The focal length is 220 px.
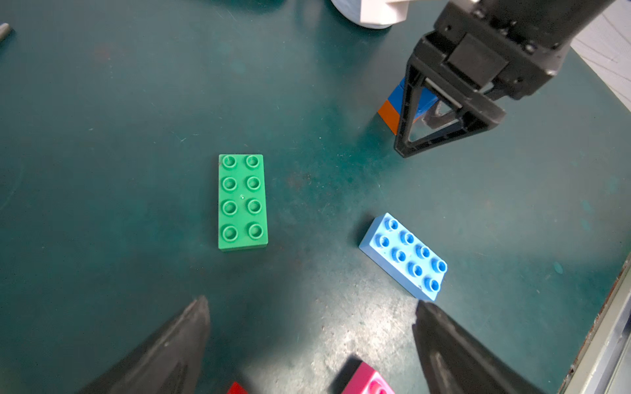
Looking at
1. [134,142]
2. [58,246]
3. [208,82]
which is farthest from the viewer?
[208,82]

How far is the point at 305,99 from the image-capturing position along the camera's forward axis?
0.706 ft

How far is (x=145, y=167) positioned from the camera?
0.159 m

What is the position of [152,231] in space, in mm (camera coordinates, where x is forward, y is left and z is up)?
(147, 107, -25)

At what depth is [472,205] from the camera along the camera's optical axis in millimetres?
226

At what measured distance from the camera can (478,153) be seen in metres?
0.254

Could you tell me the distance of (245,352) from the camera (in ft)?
0.456

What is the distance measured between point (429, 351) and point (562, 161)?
36.3cm

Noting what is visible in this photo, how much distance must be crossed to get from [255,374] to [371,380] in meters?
0.072

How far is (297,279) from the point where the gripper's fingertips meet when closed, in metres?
0.067

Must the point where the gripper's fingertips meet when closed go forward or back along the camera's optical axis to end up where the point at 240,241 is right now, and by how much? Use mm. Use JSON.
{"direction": "forward", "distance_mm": 48}

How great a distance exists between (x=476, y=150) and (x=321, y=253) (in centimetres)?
22.0

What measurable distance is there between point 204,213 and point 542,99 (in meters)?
0.477

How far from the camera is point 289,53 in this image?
229 millimetres

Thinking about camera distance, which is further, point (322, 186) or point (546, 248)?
point (546, 248)

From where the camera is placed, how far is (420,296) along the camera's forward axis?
0.172m

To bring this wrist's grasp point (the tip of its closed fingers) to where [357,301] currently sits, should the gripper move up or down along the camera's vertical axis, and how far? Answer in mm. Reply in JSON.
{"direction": "down", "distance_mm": 27}

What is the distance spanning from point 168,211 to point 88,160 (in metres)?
0.063

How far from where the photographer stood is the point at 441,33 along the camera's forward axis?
5.17 inches

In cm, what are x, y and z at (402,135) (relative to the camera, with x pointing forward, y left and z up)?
(19.6, -7.9, 4.7)

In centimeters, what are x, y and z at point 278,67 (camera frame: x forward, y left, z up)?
(22.0, 3.4, 11.6)

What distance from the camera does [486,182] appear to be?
0.796ft

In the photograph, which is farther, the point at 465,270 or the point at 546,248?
the point at 546,248

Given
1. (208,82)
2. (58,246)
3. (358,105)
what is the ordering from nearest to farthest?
(58,246) < (208,82) < (358,105)

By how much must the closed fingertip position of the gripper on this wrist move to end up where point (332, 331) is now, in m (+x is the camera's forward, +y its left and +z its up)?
(0.060, -0.014, -0.042)

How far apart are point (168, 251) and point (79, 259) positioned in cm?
4.8
